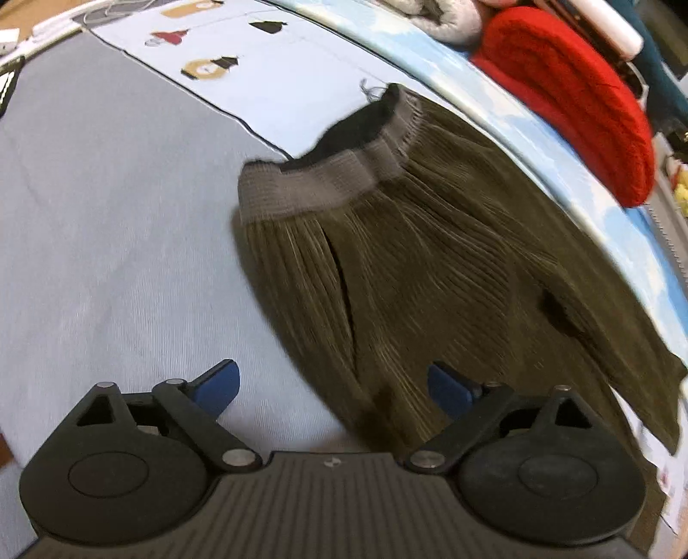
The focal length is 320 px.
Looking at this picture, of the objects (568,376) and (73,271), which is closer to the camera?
(73,271)

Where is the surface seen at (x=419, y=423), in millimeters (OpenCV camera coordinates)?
(53, 88, 193)

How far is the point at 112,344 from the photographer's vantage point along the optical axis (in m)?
0.176

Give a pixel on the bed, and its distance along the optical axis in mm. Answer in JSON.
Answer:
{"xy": [86, 241], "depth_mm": 194}

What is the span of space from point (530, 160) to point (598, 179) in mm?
360

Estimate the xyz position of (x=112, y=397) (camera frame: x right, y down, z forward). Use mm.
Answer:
(-68, 33, 76)

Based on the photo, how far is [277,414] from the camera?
197 millimetres

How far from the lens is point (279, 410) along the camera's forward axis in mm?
198

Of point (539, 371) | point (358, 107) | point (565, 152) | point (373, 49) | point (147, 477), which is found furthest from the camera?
point (565, 152)

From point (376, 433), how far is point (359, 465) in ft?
0.453

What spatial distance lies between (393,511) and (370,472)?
12 mm

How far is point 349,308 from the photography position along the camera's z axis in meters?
0.202

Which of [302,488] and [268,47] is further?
[268,47]

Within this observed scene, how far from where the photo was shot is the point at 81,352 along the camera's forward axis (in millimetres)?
165

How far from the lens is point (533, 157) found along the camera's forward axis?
483mm

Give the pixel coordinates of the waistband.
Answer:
(318,189)

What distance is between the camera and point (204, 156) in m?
0.260

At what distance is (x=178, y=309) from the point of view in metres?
0.202

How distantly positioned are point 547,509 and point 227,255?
0.235 m
